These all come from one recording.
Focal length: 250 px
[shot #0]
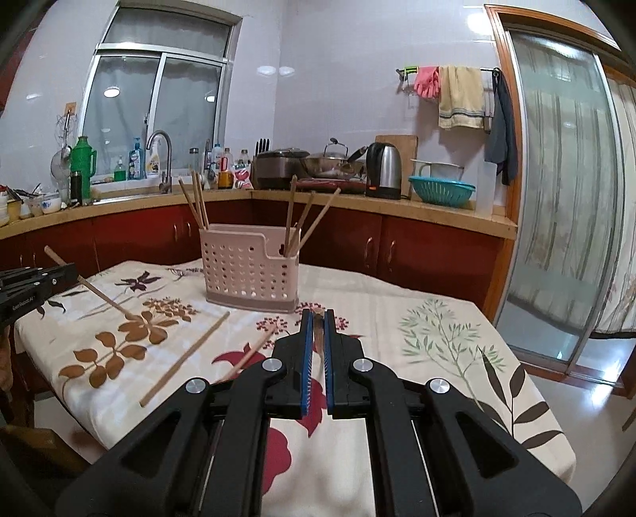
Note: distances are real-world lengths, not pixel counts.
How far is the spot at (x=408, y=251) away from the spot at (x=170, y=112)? 1.80 m
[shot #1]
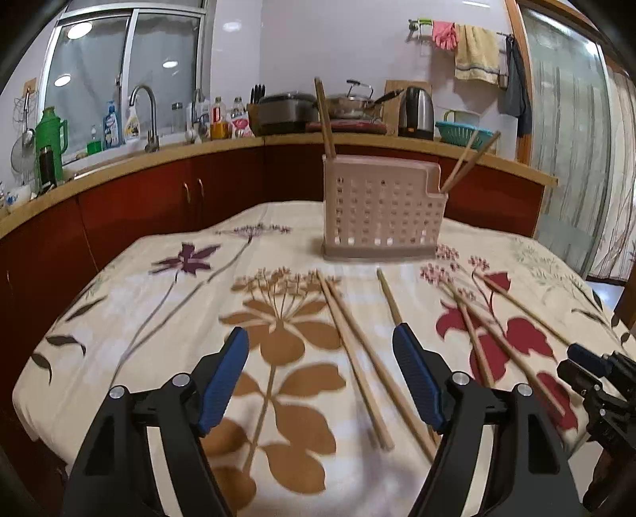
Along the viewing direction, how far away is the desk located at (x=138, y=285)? 0.30 m
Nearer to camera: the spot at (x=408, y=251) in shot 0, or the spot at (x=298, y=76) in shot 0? the spot at (x=408, y=251) in shot 0
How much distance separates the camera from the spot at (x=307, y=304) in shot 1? 0.28 m
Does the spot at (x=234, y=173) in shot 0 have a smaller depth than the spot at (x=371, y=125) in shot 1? no
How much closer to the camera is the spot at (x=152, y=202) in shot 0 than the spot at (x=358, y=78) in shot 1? 0.29 m
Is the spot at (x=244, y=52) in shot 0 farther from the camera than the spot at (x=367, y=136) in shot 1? yes
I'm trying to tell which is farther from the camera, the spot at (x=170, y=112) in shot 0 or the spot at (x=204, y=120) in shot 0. the spot at (x=204, y=120) in shot 0
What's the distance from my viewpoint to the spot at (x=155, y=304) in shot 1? 0.27 m
